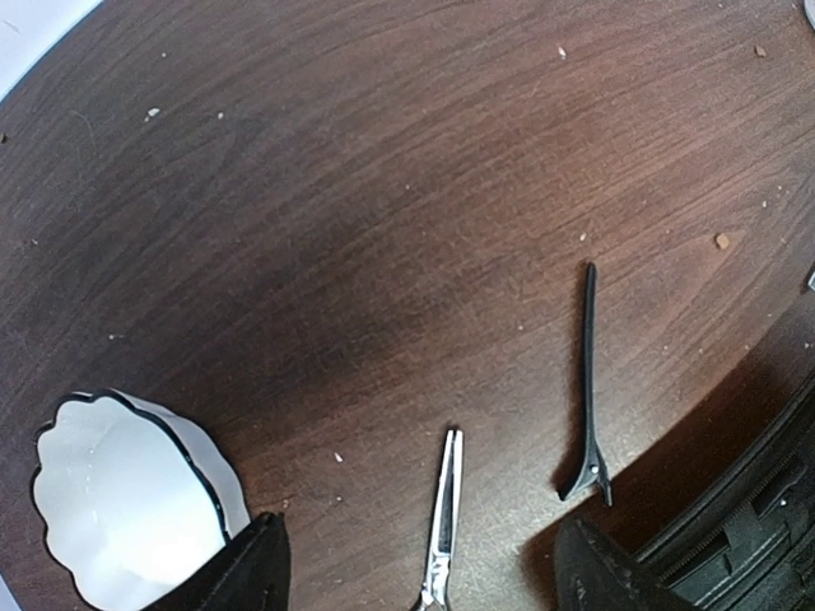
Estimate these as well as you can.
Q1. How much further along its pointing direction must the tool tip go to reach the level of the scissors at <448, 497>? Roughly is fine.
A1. 0.08 meters or so.

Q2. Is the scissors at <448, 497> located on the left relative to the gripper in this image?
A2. Nope.

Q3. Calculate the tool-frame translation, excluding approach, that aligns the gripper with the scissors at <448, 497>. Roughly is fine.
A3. It's 0.01 meters right and 0.07 meters down.

